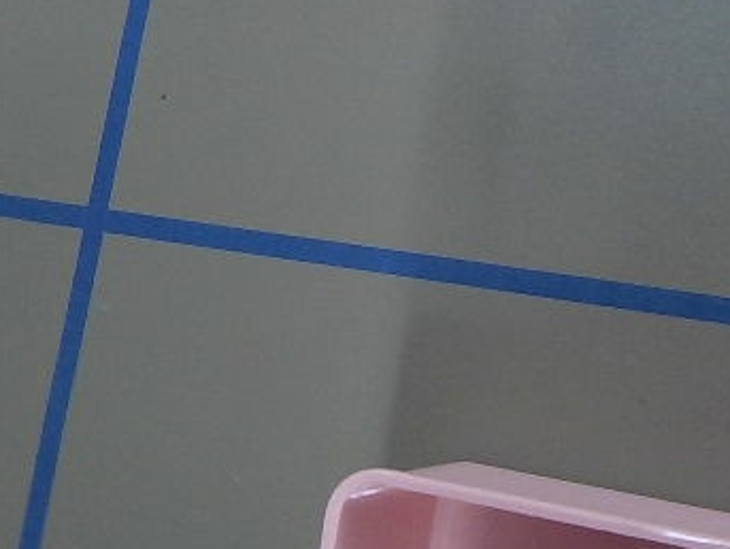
Please report the distance between the lens and pixel (56, 9).
[A] 32.6 cm
[B] 46.0 cm
[B]
So how far away from us is pixel (235, 460) in this picture?
[A] 42.1 cm
[B] 24.5 cm
[A]
What depth does the camera see pixel (226, 233) at?
[A] 138.9 cm
[B] 77.2 cm
[C] 42.9 cm
[D] 23.8 cm
[C]
I want to know how far pixel (237, 286) is from pixel (660, 211).
[A] 9.9 cm
[B] 17.9 cm
[B]
So how far is pixel (226, 233) from pixel (56, 9)?
[A] 8.8 cm
[B] 13.6 cm
[B]
